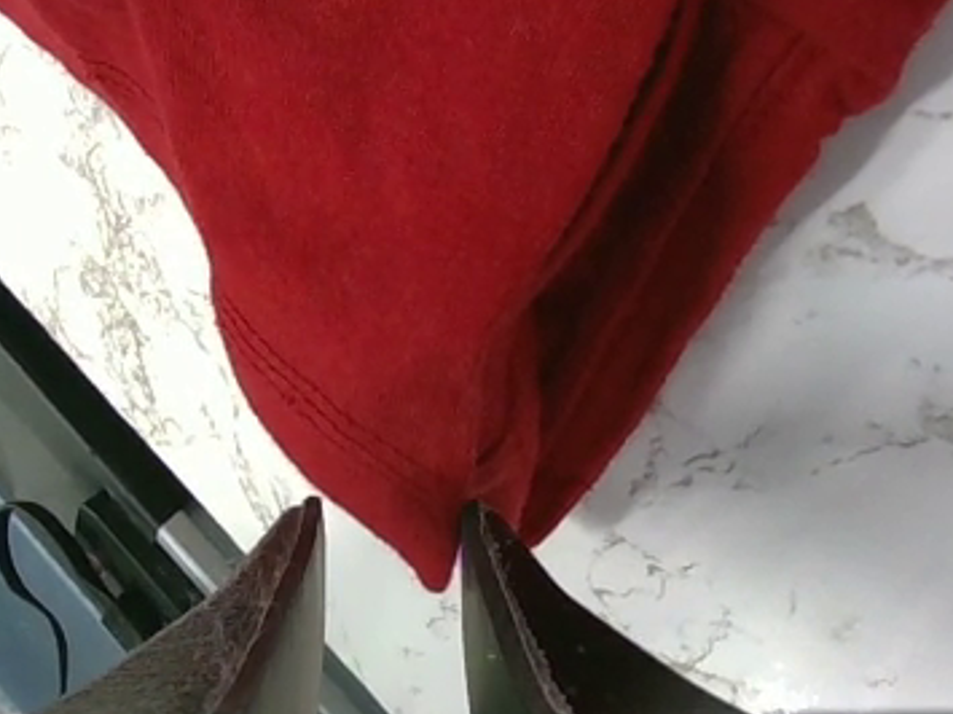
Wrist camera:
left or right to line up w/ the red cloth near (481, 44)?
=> right
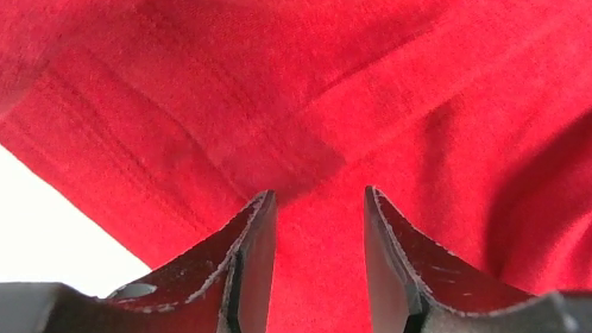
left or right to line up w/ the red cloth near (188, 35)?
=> left
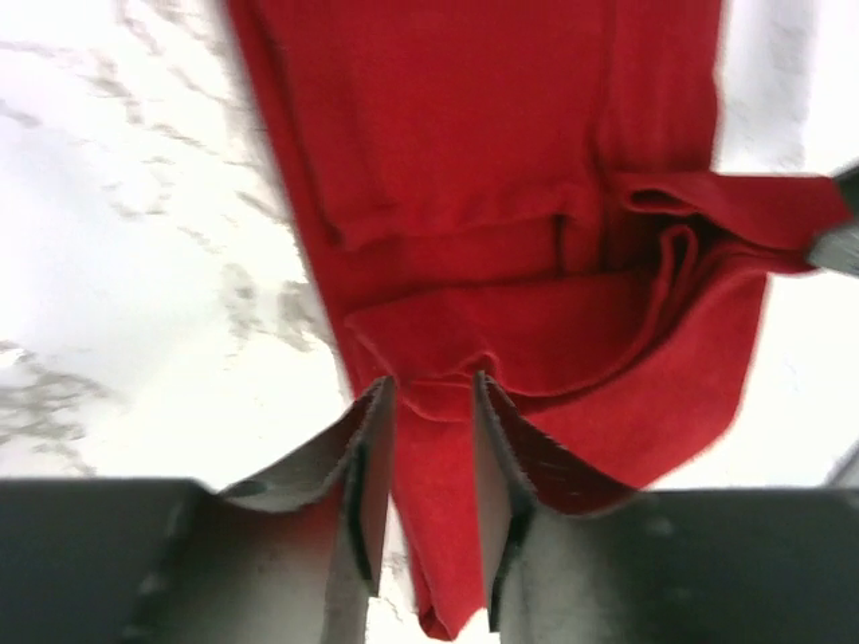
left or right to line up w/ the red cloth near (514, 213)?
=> right
